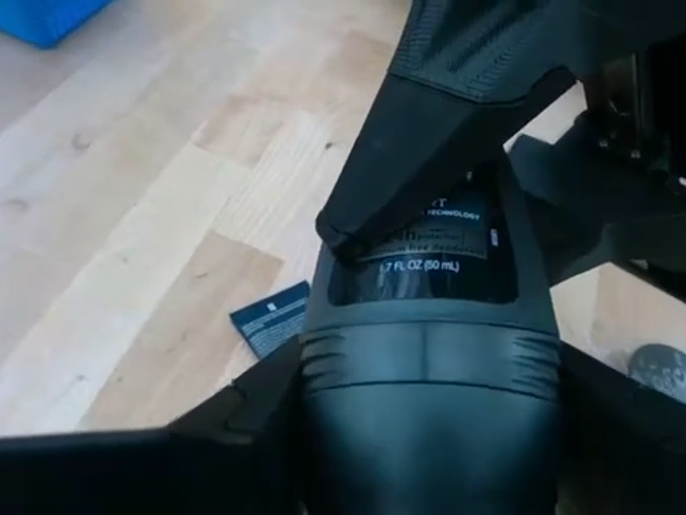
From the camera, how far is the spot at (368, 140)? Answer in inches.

Around 3.3 in.

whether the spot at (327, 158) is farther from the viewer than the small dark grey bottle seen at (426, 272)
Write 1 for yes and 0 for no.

1

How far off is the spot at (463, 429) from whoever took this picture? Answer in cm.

Roughly 6.2 cm from the viewpoint.

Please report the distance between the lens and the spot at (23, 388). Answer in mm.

About 226 mm.

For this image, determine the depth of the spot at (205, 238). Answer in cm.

That's 27.3 cm.

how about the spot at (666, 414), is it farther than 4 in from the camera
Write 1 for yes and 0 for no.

0

